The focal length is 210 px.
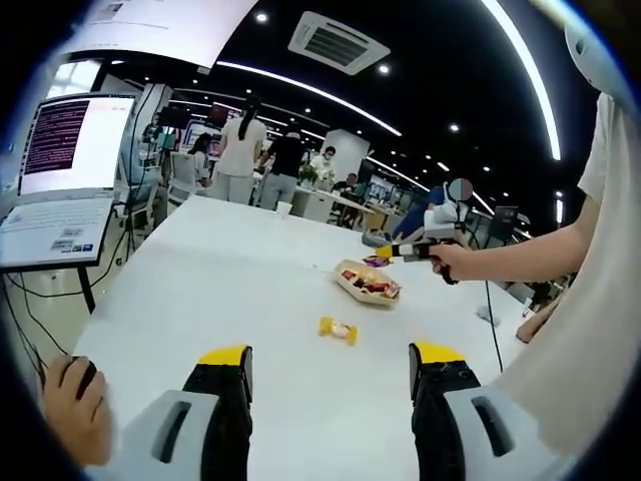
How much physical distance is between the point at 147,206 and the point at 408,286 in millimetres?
1850

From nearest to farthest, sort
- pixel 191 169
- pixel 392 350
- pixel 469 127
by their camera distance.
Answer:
pixel 392 350 → pixel 191 169 → pixel 469 127

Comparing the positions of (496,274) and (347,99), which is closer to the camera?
(496,274)

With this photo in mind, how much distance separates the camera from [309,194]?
9.695 ft

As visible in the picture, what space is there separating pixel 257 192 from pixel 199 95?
192.96 inches

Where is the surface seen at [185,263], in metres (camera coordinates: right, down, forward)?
(-0.313, 0.035, 0.395)

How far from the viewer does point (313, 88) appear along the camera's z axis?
2984 mm

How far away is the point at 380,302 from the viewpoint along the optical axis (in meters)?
0.511

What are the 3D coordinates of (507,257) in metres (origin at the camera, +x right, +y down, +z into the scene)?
(0.324, 0.017, 0.278)

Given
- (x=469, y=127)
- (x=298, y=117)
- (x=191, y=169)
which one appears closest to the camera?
(x=191, y=169)

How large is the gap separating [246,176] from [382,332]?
1802 mm

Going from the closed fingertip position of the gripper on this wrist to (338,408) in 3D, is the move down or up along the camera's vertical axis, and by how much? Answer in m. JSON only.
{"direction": "down", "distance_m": 0.161}

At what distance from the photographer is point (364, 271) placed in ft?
2.216

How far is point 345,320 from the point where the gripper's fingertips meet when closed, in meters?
0.317

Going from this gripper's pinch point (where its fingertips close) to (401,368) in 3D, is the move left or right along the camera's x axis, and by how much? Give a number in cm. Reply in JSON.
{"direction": "right", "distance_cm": 13.8}

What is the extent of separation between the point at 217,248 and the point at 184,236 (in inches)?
4.33

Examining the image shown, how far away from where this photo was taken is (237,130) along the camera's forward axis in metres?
1.542

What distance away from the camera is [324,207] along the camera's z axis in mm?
3081

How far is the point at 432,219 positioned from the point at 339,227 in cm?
86.7

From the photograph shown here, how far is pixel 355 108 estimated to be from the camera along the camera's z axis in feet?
11.293

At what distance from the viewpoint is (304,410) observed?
205mm

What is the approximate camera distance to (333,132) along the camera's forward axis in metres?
5.220

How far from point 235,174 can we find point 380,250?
1671 mm

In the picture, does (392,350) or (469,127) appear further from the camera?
(469,127)

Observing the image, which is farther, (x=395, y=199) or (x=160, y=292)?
(x=395, y=199)

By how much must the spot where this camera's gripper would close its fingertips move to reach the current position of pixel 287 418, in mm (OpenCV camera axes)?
(-43, 151, 62)

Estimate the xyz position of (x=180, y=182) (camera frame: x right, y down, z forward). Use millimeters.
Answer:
(-1484, -655, 1709)
